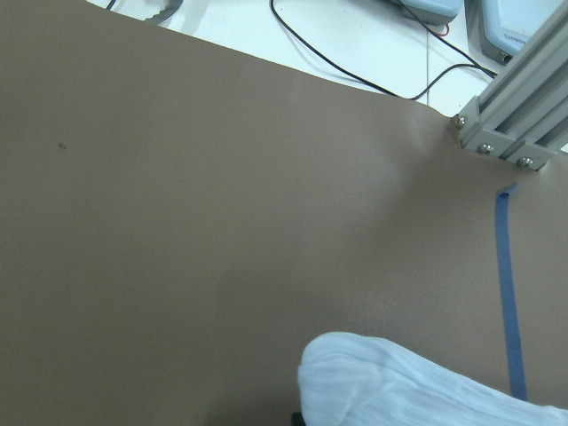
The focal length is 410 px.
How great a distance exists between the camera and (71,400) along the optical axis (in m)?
0.17

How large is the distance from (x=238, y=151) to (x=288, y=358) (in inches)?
4.88

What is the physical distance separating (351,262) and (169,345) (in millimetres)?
105

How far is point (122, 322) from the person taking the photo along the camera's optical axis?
0.19 m

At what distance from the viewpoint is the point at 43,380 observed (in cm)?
17.0

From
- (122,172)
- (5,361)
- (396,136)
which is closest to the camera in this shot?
(5,361)

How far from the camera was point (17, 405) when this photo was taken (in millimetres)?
164

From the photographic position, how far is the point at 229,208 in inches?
9.10

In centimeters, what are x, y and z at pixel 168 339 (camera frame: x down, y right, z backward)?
(5.7, -5.3, -19.0)

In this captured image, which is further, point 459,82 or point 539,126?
point 459,82

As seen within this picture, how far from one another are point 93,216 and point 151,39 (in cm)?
13.8

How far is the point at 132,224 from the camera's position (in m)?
0.21

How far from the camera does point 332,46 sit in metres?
0.48

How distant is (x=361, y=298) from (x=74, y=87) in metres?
0.21

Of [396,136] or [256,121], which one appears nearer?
[256,121]

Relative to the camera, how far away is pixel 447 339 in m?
0.23

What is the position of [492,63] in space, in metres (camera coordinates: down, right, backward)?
(-0.201, 0.275, -0.545)

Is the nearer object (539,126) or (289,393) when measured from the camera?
(289,393)

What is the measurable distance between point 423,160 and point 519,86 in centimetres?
7.1

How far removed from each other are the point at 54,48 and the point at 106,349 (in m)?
0.19

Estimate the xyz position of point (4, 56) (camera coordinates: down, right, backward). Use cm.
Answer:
(-9.4, -16.5, -24.2)

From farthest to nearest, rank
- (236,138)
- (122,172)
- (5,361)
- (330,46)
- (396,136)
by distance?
(330,46), (396,136), (236,138), (122,172), (5,361)

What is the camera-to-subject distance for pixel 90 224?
20.7 cm
